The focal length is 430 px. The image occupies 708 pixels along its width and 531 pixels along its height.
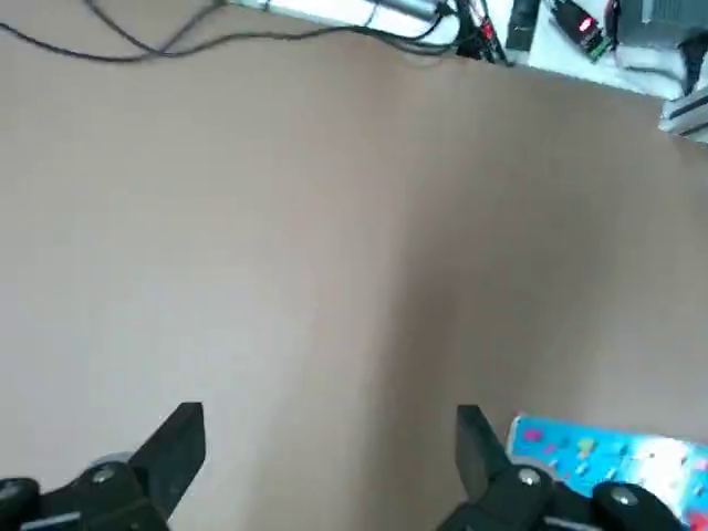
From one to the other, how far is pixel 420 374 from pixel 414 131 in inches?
12.02

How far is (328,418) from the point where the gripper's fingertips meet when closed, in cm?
39.8

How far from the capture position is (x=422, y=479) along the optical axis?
1.740 feet

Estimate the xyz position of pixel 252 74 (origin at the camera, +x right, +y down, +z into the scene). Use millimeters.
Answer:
(-130, -248, 538)

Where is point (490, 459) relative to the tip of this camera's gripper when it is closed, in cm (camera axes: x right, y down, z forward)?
(4.1, -0.4, -5.1)

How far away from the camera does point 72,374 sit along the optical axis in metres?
0.528

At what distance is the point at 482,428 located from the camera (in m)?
0.118

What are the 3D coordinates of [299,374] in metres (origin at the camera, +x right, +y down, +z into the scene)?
(-0.070, 0.127, 0.532)

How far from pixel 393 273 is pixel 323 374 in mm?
152

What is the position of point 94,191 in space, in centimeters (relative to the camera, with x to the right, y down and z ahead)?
(-32.7, -10.0, 53.3)

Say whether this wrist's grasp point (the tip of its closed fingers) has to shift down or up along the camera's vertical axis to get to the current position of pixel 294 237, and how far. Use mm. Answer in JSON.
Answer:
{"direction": "up", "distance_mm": 93}

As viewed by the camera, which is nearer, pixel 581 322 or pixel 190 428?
pixel 190 428

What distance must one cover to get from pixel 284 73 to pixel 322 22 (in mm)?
81

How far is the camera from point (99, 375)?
1.735 feet

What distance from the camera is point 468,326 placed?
1.761ft

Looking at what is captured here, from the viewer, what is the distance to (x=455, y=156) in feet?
1.772

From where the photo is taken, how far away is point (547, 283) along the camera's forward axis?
539 millimetres

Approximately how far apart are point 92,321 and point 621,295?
26.18 inches

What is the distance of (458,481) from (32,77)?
733mm

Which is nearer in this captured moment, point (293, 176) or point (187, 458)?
point (187, 458)

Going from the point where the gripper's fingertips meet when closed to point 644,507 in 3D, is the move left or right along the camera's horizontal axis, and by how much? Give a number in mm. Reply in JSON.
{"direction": "right", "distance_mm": 65}

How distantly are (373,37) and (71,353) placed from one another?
21.58 inches

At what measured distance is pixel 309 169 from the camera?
53.8 centimetres

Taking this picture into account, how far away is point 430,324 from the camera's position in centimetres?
53.6
